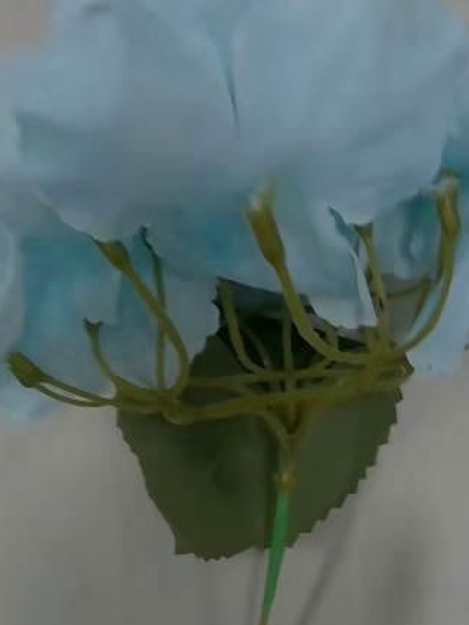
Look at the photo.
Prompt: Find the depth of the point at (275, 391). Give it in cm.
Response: 15.7 cm

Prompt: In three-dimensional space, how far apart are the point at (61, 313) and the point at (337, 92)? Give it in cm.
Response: 6.7 cm

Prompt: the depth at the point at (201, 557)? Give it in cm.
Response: 18.4 cm

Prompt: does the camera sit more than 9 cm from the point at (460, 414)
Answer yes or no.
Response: yes

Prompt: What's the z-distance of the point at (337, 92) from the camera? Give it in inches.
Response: 3.4 in

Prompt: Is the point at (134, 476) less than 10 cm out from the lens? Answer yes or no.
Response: no

